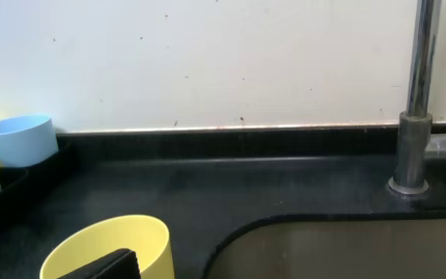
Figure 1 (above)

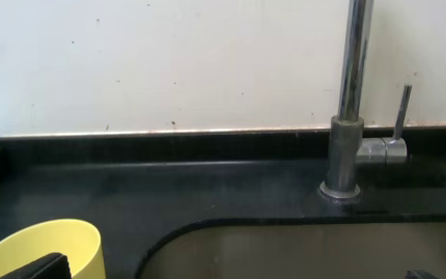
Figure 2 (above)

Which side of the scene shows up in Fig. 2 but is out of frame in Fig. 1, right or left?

right

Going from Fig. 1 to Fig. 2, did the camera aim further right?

yes

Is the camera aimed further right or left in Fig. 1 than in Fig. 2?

left

